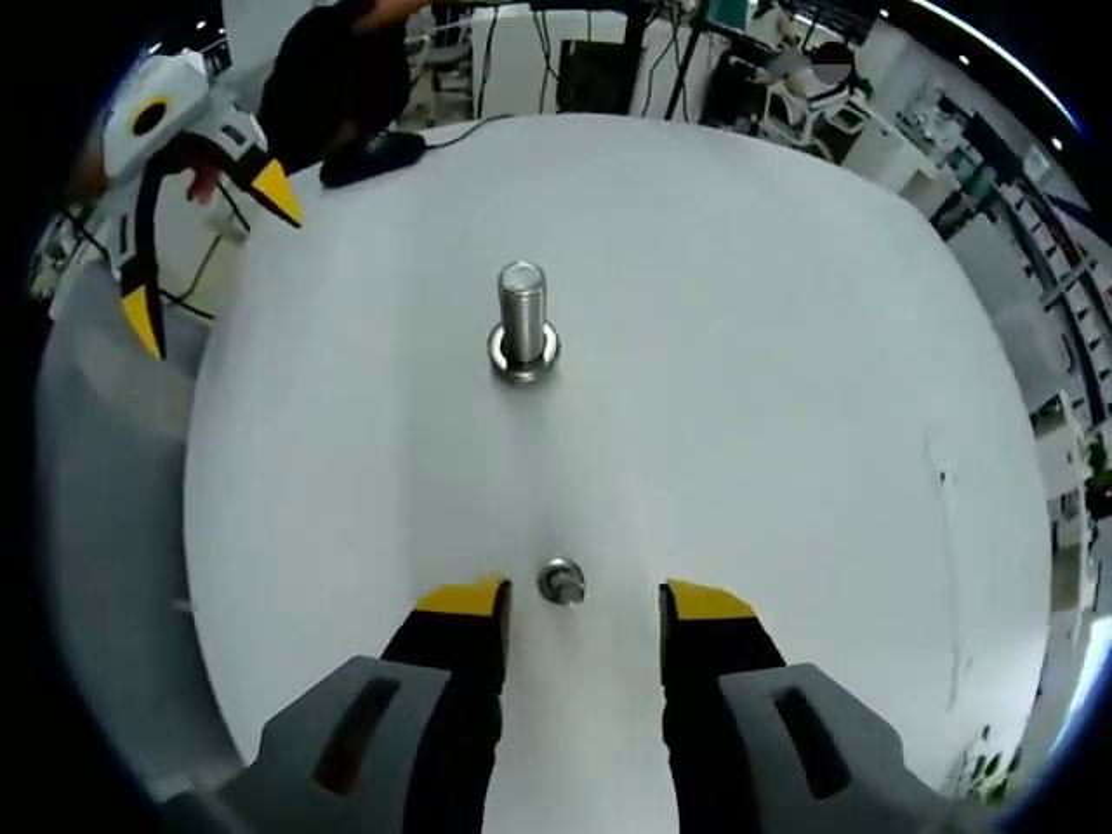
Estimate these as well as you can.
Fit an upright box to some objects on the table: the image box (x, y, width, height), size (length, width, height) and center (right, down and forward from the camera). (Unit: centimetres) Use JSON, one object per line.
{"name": "silver metal bolt", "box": [488, 262, 71, 122], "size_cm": [3.6, 2.4, 6.7], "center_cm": [-1.6, -3.7, 16.4]}

